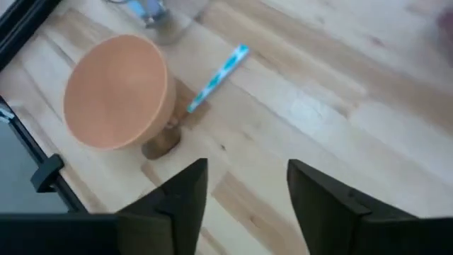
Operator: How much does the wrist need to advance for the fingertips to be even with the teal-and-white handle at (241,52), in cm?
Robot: about 23.6 centimeters
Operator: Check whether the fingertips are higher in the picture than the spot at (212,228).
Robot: yes
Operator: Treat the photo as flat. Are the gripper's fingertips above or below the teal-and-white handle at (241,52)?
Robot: below
